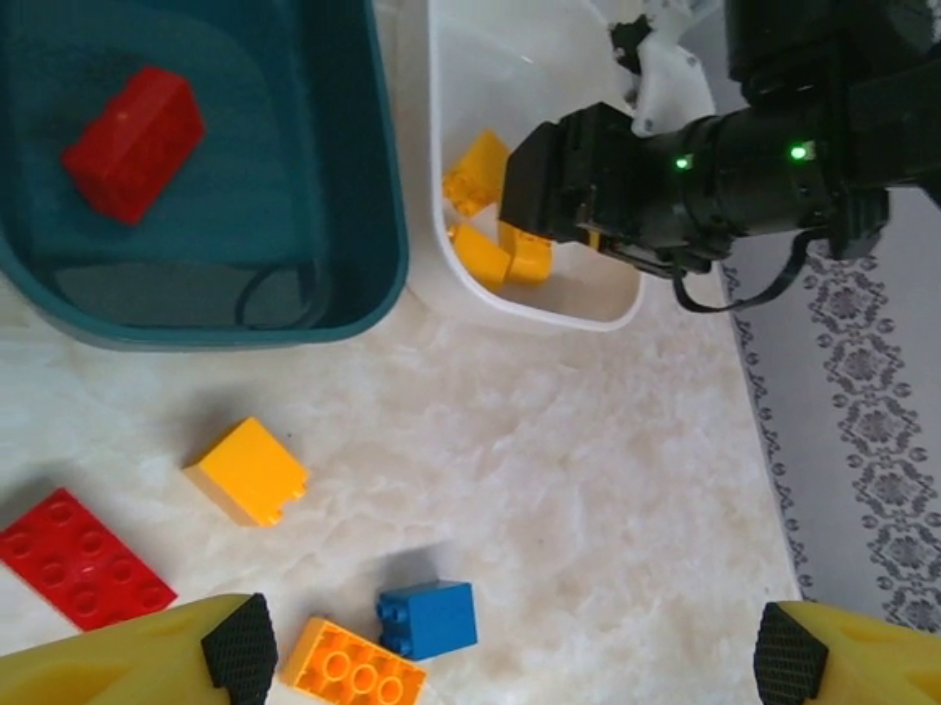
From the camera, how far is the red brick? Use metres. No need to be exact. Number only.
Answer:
0.27
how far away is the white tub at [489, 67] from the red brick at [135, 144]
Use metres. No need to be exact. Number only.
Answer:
0.27
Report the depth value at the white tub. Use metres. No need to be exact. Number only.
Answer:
0.45
